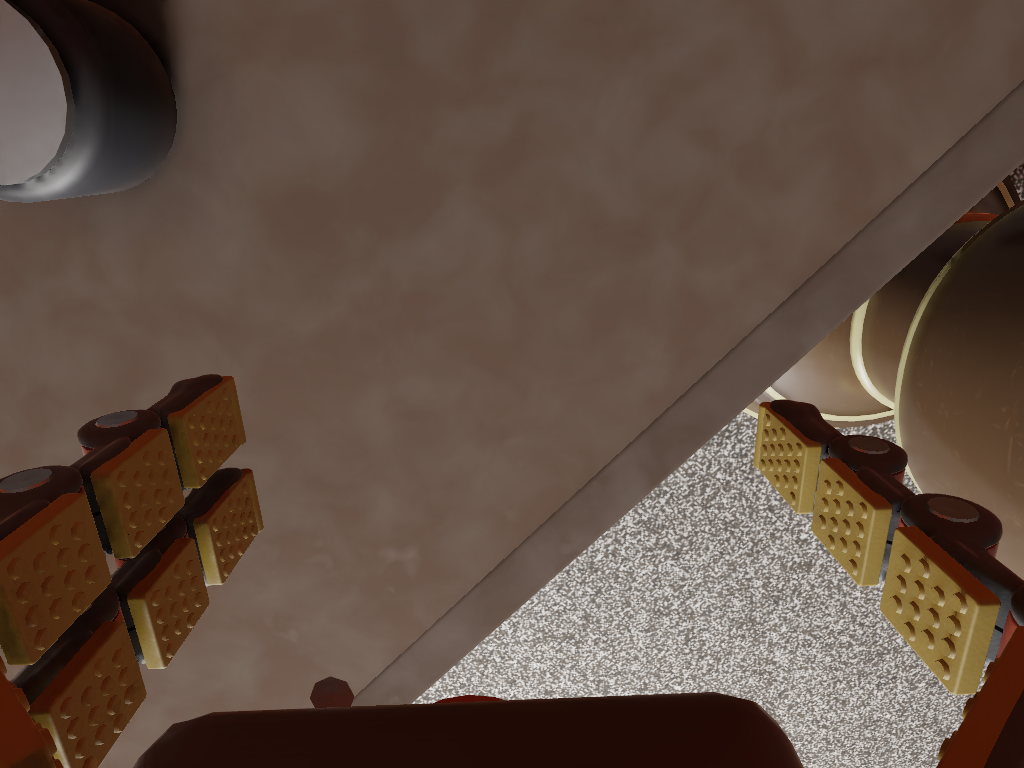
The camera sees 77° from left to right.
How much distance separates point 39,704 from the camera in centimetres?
9.7

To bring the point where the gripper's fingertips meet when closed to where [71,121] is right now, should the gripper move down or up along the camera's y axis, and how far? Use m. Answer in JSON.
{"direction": "up", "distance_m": 0.124}

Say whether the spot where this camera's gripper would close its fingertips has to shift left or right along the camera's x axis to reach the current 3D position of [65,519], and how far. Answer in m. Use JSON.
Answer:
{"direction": "left", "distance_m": 0.068}

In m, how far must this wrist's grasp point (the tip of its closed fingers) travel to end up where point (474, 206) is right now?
0.220

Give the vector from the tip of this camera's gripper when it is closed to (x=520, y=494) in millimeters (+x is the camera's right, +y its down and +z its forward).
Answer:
(8, 57, 252)

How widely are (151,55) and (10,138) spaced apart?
0.283 feet

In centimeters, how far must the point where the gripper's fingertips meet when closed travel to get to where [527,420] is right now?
23.4

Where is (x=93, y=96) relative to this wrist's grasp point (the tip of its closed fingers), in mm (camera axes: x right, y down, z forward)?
(-173, -136, 99)

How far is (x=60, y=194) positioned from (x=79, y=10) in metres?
0.078

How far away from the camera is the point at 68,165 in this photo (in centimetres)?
27.6

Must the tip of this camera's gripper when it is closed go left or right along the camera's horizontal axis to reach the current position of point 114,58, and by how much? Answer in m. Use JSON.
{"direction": "left", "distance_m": 0.172}

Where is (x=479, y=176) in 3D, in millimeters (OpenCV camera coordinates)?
(-18, -114, 350)

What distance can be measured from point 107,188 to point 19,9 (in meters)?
0.082

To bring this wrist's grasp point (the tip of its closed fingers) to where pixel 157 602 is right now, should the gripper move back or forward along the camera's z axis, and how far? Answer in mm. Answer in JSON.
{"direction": "back", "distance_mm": 45}

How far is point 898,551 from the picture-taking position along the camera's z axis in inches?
4.30

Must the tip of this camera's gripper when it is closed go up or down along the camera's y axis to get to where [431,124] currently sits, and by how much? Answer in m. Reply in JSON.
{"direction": "up", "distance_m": 0.154}

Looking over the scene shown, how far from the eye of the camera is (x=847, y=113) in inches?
13.44

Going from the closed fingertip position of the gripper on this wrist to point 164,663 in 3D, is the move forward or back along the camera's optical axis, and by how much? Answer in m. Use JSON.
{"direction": "back", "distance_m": 0.042}

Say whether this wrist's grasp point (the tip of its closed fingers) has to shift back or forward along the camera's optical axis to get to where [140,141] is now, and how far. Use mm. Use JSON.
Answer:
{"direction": "forward", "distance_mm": 136}

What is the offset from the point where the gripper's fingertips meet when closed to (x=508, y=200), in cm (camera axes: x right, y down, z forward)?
(0.0, -11.7, 18.6)
